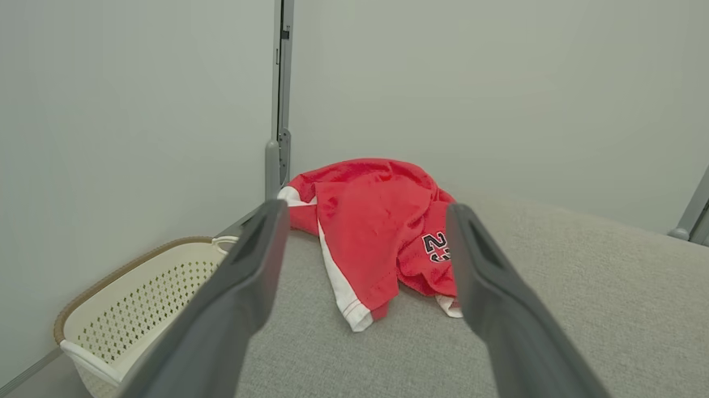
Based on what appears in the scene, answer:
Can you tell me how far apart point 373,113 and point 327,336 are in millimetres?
751

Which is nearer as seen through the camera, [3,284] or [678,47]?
[3,284]

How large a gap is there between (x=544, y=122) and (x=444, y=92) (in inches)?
8.90

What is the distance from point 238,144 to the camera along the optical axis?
849 mm

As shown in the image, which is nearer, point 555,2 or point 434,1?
point 555,2

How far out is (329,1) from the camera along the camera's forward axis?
0.922 m

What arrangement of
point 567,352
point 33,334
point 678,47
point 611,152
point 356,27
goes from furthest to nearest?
point 356,27
point 611,152
point 678,47
point 33,334
point 567,352

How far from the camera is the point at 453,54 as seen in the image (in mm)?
869

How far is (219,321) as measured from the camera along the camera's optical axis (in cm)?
7.1

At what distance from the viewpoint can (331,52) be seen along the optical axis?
38.12 inches

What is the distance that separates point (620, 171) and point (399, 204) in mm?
669

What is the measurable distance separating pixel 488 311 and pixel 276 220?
5.1cm

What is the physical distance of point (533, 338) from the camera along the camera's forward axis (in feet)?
0.224

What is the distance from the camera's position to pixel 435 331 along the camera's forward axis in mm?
324

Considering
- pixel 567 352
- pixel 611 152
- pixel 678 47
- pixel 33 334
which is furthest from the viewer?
pixel 611 152

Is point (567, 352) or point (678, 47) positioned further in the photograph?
point (678, 47)

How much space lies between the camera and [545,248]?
440mm

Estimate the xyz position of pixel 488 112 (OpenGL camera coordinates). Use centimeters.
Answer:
(30.3, 19.5, -88.9)

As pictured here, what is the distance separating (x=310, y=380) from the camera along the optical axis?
0.284 meters

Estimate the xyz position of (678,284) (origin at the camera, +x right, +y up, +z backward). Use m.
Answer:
(0.340, -0.090, -0.404)

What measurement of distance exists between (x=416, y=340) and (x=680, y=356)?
8.65 inches

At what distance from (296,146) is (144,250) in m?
0.530

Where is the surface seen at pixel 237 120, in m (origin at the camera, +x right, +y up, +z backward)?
(-0.244, 0.165, -0.821)
